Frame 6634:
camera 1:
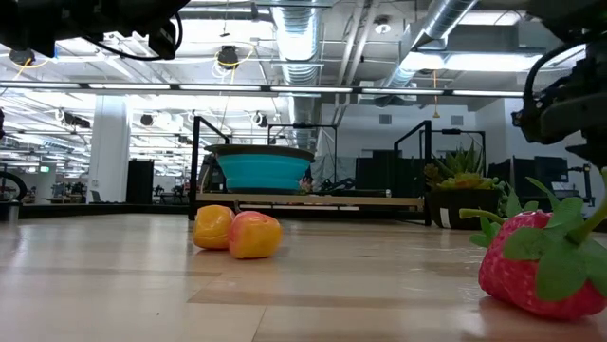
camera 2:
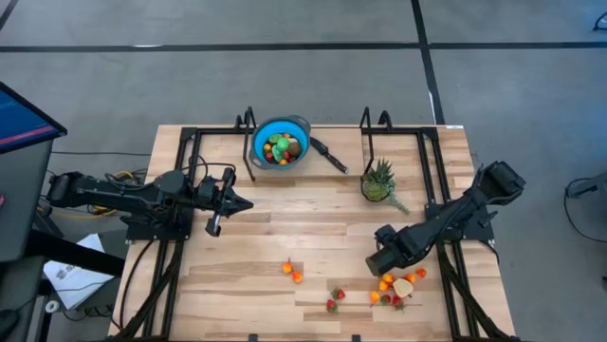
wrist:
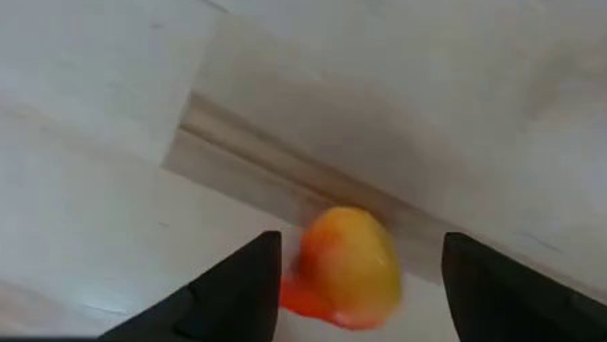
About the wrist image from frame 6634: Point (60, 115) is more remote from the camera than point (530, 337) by 5 centimeters.
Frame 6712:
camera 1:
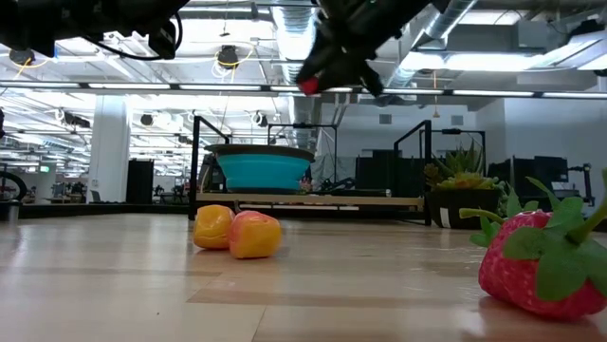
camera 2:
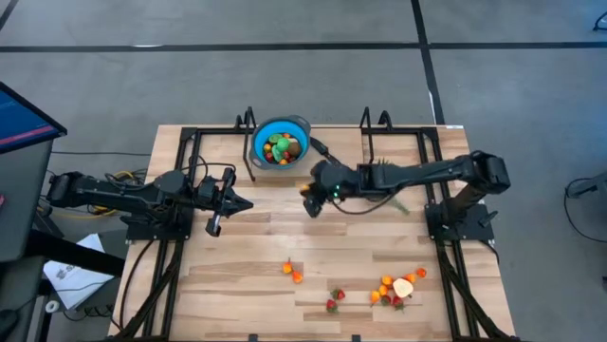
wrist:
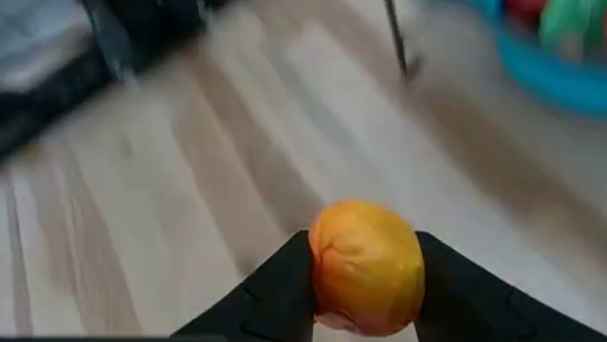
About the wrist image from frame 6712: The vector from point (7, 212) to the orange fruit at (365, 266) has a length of 49 centimeters.
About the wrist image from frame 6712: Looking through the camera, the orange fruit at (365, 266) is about 9 centimeters away.
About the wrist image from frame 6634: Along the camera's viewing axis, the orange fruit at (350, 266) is 11 centimeters out.
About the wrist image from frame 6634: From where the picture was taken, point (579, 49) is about 11 centimeters away.
